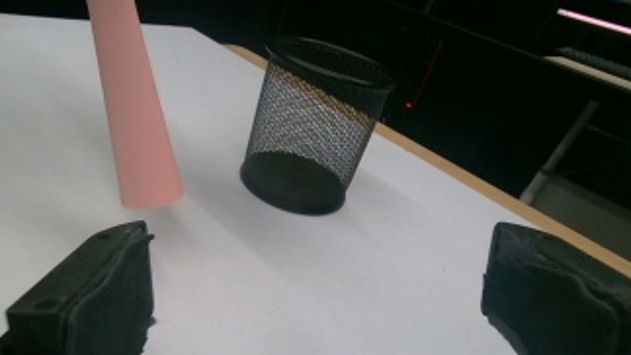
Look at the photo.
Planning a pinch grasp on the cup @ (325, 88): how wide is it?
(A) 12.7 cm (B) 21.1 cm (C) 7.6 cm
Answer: C
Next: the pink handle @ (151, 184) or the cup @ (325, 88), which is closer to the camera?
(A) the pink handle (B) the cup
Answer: A
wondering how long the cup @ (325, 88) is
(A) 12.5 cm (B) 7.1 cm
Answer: A
